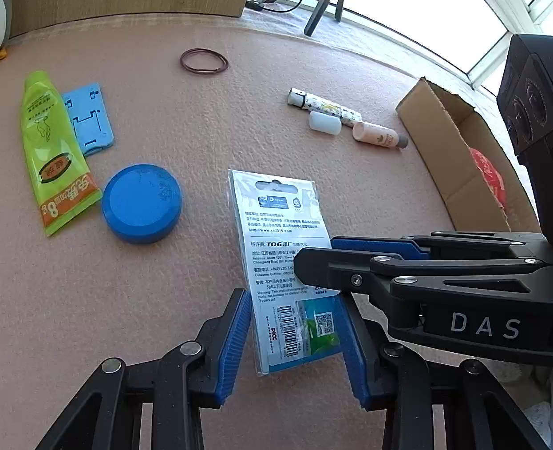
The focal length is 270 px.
farther from camera: point (134, 80) or point (180, 256)?
point (134, 80)
Estimate the distance between the camera and point (343, 160). (in inches) No need to be exact.
9
Estimate how far from the lens point (166, 131) is. (in inches) No need to be exact.
7
Of point (429, 14) and point (458, 292), which one is farther from the camera?
point (429, 14)
What's the camera depth reading for point (241, 112)? (in inches) No need to be exact.
9
